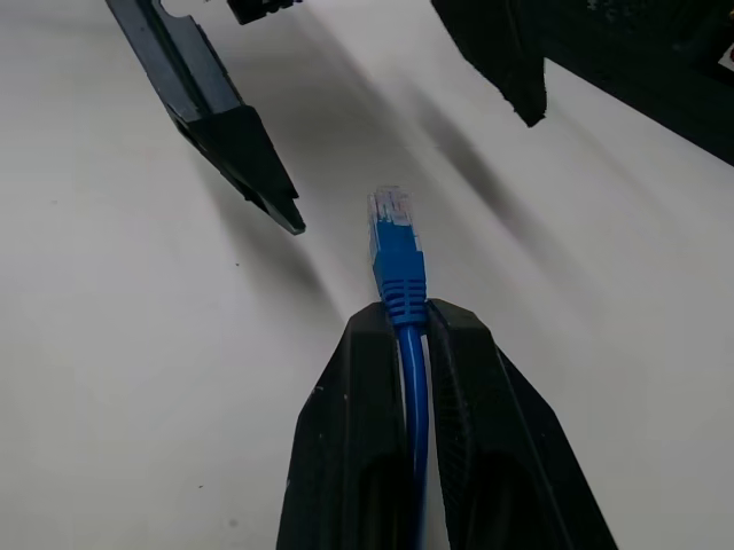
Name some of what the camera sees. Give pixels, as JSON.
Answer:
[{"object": "blue ethernet cable", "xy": [398, 258]}]

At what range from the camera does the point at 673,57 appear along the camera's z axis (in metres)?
0.20

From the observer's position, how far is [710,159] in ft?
0.69

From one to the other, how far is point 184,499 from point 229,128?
0.290ft

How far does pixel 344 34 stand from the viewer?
0.718ft

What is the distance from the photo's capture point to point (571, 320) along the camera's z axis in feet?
0.49

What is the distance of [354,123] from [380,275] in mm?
104

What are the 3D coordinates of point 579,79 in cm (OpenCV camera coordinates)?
(11.3, -10.1, 23.0)

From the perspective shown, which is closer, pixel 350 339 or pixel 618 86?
pixel 350 339

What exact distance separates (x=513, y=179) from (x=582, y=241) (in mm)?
36

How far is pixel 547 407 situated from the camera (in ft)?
0.22

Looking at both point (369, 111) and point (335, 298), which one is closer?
point (335, 298)

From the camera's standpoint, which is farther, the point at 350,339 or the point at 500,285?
the point at 500,285

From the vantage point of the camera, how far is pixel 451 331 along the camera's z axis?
78 millimetres

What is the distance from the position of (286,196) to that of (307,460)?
0.07 meters

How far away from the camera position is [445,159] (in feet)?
0.60

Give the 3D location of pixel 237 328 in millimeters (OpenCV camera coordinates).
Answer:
(-36, 16, 131)

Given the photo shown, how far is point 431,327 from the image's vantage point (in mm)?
87
